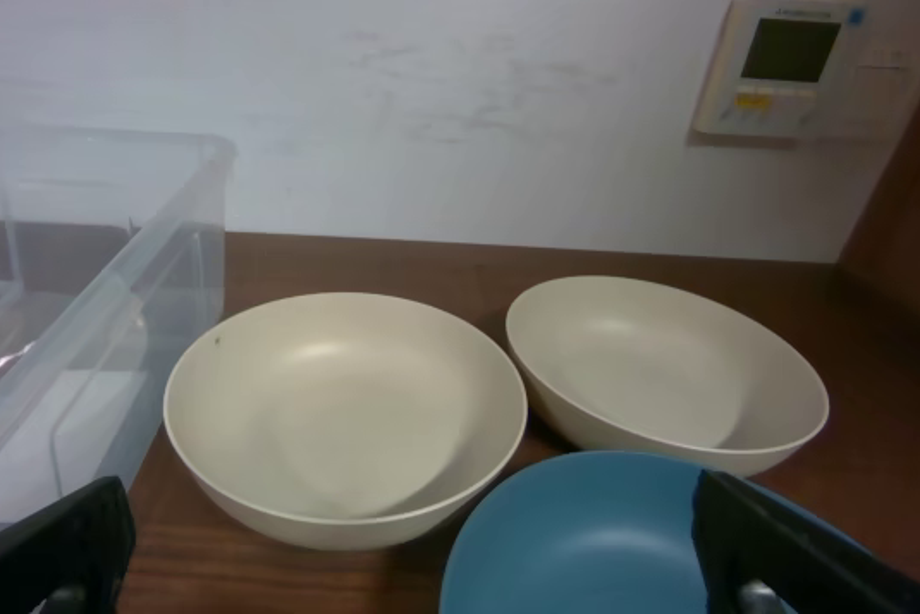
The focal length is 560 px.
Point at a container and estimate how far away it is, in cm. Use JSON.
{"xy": [38, 233], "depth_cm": 45.1}
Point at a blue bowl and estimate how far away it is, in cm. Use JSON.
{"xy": [573, 544], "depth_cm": 27.3}
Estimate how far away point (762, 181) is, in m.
0.601
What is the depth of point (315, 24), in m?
0.518
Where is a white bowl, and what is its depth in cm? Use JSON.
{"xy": [344, 399], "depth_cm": 37.8}
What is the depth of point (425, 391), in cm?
38.6
